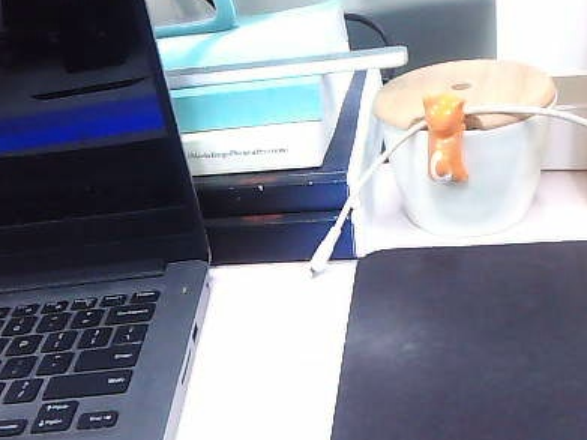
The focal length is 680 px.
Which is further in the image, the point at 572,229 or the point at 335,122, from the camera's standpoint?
the point at 335,122

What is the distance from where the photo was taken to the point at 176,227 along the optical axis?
1.304 ft

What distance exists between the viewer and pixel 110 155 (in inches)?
14.80

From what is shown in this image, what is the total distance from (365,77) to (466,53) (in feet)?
0.416

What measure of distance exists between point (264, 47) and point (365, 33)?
16.5 cm

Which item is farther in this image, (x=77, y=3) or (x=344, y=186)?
(x=344, y=186)

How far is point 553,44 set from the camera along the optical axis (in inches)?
16.95

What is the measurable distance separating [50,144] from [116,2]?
3.42 inches

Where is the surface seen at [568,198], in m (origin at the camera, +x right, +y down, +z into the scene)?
(0.173, -0.013, 0.429)

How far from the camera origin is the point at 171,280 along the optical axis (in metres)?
0.391

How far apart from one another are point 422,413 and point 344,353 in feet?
0.180

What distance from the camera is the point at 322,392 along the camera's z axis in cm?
31.1

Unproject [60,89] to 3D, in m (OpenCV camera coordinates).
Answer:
(-0.119, -0.066, 0.359)

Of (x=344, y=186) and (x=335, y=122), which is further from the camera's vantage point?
(x=335, y=122)

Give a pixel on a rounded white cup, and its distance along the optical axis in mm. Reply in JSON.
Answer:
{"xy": [467, 159], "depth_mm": 368}

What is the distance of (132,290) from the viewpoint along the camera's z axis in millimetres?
388

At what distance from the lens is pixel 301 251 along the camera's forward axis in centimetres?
40.8

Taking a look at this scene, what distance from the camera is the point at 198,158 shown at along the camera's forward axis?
42.8 centimetres

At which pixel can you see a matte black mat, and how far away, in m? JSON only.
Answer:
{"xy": [556, 436], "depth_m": 0.266}
